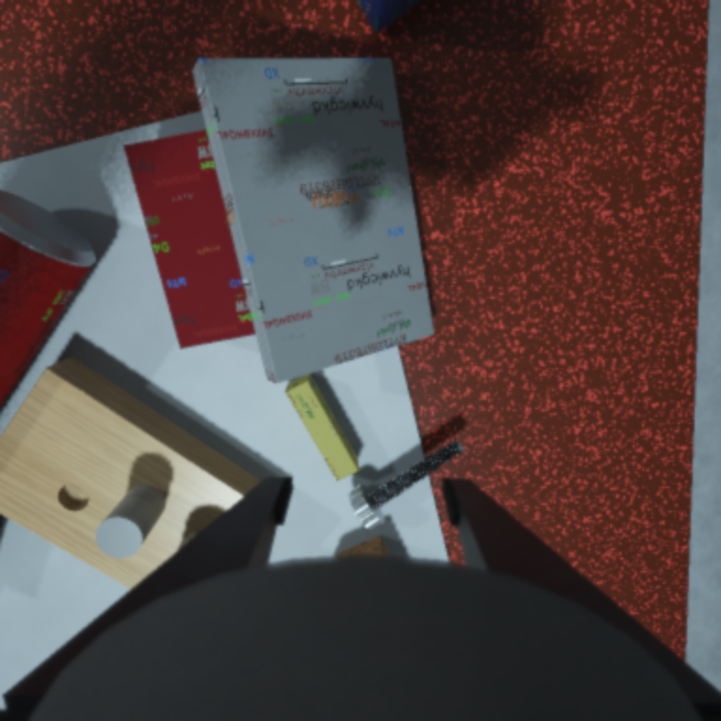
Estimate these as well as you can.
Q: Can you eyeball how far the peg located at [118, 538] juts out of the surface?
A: About 0.032 m
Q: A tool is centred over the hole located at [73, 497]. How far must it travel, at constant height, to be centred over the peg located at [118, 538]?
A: About 0.036 m
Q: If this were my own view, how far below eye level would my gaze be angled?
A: About 77 deg
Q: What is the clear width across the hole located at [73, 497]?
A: About 0.016 m
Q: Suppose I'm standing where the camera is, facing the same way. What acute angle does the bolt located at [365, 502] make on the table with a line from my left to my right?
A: About 35 deg
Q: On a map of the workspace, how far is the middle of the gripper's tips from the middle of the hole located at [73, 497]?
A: About 0.159 m
